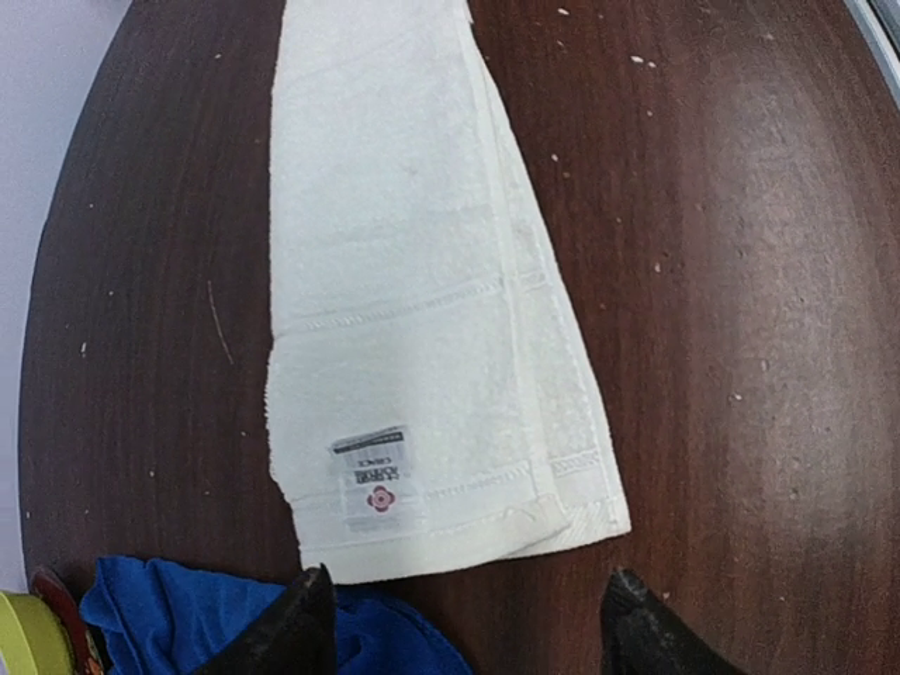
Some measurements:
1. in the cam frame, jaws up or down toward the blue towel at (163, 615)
down
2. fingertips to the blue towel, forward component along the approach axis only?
60mm
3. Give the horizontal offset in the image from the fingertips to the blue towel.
173mm to the left
